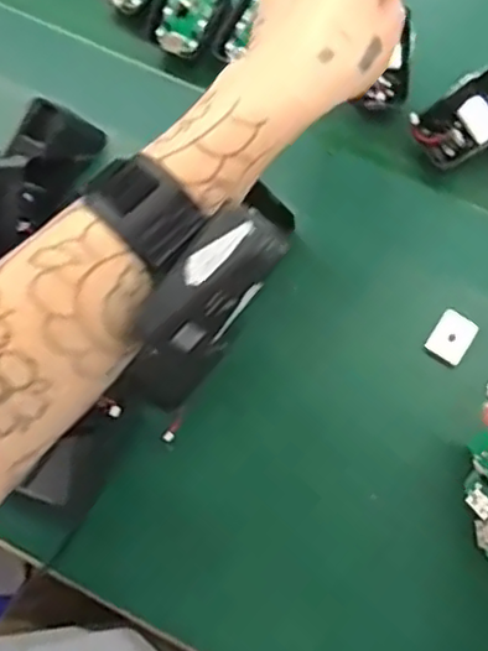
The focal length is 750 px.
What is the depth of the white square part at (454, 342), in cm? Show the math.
Edge pixels: (465, 316), (438, 361)
Actual span ≈ 3.0 cm
Apparent span = √((465 − 438)² + (361 − 316)²) = 52 px
Depth = focal length × actual span / apparent span = 750 × 3.0 / 52 = 43.3 cm
